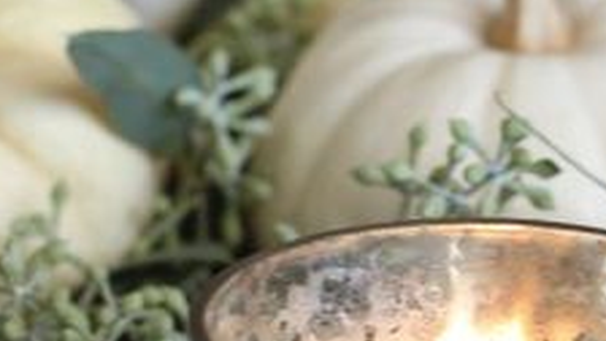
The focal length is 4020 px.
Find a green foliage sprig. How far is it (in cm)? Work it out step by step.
Pixel: (466, 174)
Opposite edges: (355, 179), (558, 169)
Apparent span = √((558 − 355)² + (179 − 169)²) = 203 px
True span ≈ 3.1 cm
Depth = focal length × true span ÷ apparent span = 4020 × 3.1 ÷ 203 = 61.4 cm
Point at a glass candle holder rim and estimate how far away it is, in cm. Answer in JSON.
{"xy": [501, 228], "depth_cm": 57.1}
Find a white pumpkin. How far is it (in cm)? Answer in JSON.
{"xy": [572, 82], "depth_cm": 65.0}
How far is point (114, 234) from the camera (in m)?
0.663
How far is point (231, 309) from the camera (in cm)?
55.2
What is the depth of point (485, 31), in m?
0.675
